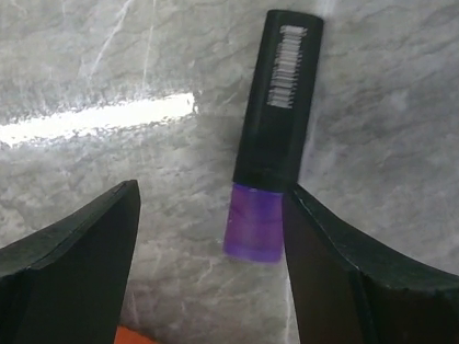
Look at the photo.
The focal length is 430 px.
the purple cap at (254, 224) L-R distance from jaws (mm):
right by 19
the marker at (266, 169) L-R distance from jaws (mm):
right by 23
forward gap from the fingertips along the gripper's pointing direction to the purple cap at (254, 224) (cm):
0.8
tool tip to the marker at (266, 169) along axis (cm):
2.4
